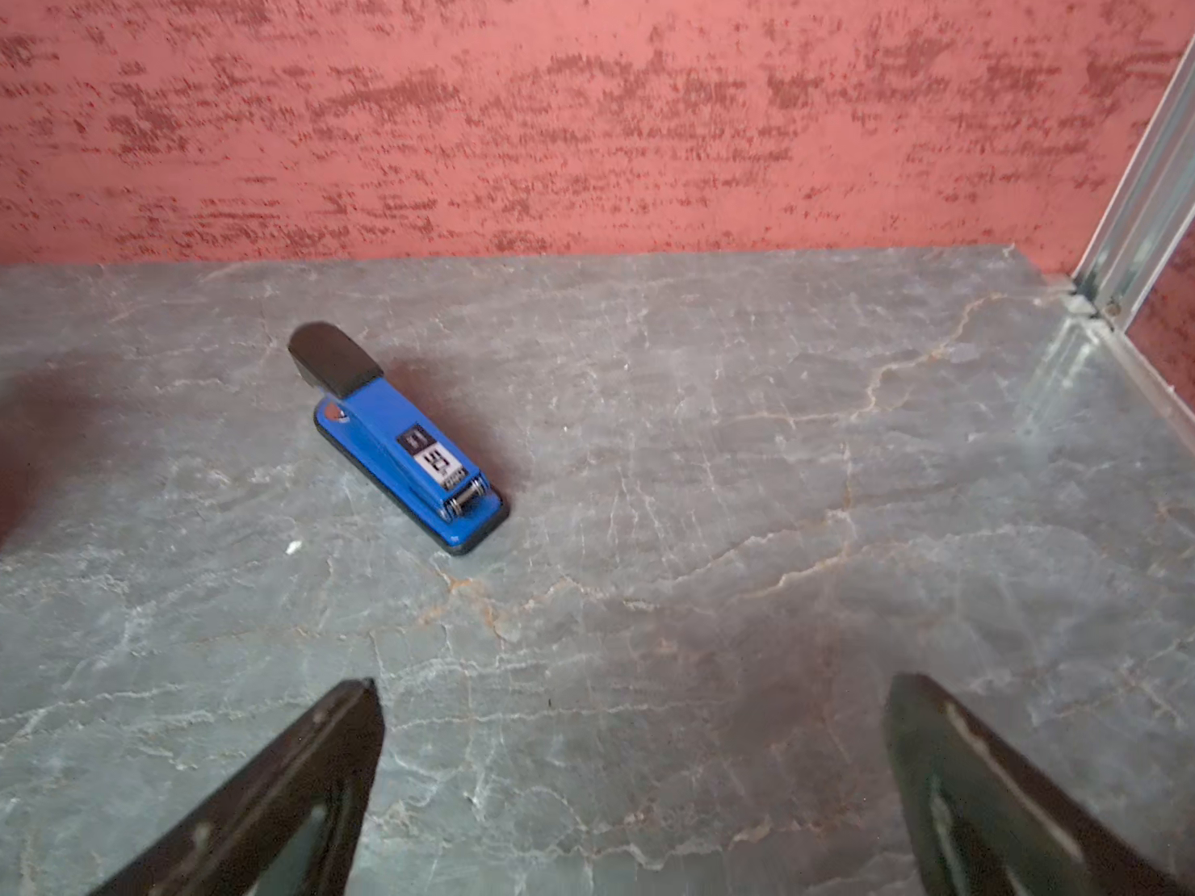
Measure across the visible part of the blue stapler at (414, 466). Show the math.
Actual size ≈ 15.1 cm
Edge pixels: (290, 338), (484, 538)
Size in pixels = √((484 - 290)² + (538 - 338)²) = 279 px
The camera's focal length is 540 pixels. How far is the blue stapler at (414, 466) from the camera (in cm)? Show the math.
Depth = focal length · actual size / size in pixels = 540 · 15.1 / 279 = 29.2 cm
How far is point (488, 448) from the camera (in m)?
0.315
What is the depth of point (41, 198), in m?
0.511
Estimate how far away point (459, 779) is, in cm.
19.7
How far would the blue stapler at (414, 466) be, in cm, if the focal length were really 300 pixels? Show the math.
Depth = focal length · actual size / size in pixels = 300 · 15.1 / 279 = 16.2 cm
